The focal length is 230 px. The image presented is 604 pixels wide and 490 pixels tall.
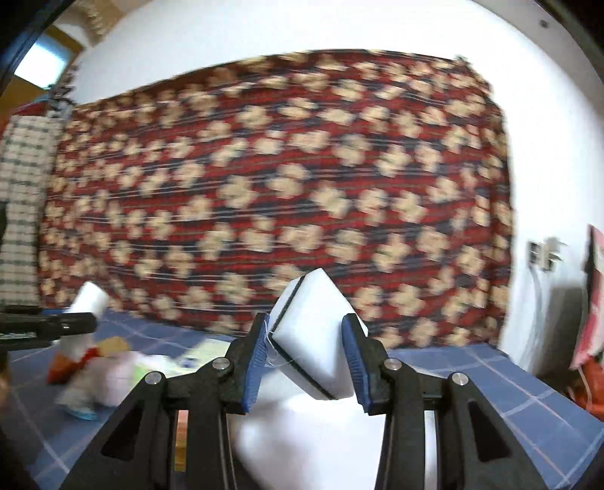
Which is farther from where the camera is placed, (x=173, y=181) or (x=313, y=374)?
(x=173, y=181)

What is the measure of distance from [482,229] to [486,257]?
0.07 m

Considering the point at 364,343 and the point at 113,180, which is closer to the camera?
the point at 364,343

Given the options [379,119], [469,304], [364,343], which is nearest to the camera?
[364,343]

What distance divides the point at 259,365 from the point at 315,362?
0.090ft

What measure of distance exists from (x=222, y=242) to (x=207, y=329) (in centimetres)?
21.4

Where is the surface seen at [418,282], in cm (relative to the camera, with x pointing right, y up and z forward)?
(26.0, -5.3, 48.5)

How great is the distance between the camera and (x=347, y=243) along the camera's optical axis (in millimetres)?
483

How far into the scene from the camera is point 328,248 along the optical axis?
48.3 centimetres

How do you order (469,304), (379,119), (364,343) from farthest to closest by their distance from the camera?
(469,304) → (379,119) → (364,343)

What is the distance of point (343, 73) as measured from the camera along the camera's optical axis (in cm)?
46.1

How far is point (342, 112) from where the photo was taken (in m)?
0.46

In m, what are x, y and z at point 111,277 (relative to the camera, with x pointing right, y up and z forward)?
(-0.567, -0.054, 0.502)

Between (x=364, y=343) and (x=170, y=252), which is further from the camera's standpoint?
(x=170, y=252)

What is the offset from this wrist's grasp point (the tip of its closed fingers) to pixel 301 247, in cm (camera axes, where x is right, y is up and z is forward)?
(-0.9, 6.1, 35.2)

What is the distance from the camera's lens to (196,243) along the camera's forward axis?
475 millimetres

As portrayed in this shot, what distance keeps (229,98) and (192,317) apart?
0.56 m

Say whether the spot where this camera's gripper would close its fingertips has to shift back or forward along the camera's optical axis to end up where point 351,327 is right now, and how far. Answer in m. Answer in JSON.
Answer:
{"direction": "back", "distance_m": 0.026}

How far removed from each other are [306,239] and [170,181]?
14.10 inches

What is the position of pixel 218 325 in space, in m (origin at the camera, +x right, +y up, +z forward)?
(-0.202, -0.153, 0.501)

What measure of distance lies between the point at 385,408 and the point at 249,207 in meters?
0.46

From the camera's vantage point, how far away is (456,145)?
45.5 centimetres

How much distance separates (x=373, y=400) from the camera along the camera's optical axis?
6.1 cm

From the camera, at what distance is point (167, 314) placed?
0.50 m

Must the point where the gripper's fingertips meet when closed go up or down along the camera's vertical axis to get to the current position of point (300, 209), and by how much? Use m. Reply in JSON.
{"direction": "up", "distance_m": 0.141}

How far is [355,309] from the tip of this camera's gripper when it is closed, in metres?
0.39

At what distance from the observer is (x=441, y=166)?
469mm
